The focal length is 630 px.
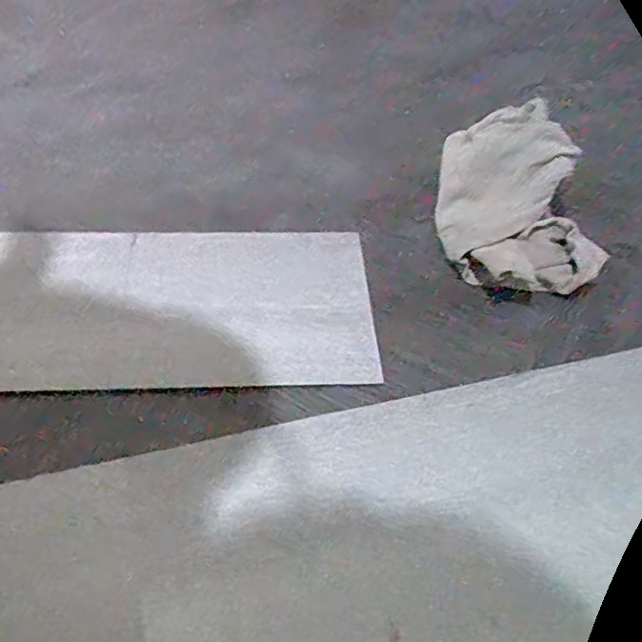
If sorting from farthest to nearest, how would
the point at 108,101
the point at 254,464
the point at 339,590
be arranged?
the point at 108,101 > the point at 254,464 > the point at 339,590

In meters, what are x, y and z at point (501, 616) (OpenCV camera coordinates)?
(0.098, 0.160, 0.343)

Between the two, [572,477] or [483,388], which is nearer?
[572,477]

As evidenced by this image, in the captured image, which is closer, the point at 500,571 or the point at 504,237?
the point at 500,571

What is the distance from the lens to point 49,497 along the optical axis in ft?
1.201

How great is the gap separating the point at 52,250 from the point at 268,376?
19.8 centimetres

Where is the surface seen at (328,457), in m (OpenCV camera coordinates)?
(0.004, 0.085, 0.395)

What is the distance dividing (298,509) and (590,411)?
7.92 inches

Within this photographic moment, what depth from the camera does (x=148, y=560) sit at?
352 millimetres

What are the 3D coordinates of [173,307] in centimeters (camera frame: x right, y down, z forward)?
(-10.7, -1.0, 46.1)

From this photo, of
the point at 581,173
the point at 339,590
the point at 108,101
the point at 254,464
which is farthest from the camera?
the point at 108,101

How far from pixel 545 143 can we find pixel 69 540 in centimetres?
43.1

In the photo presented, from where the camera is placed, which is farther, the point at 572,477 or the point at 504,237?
the point at 504,237

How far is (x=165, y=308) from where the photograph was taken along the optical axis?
18.09 inches

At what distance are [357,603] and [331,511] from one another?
52 millimetres

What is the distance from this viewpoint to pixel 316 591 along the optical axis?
347 mm

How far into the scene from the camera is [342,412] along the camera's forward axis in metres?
0.413

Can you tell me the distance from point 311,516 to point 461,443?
0.108 meters

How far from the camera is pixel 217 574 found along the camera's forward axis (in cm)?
34.9

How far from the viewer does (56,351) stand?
463 millimetres

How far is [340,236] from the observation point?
51.6cm

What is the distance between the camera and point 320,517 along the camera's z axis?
372 millimetres

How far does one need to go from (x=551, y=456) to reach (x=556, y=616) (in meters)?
0.096
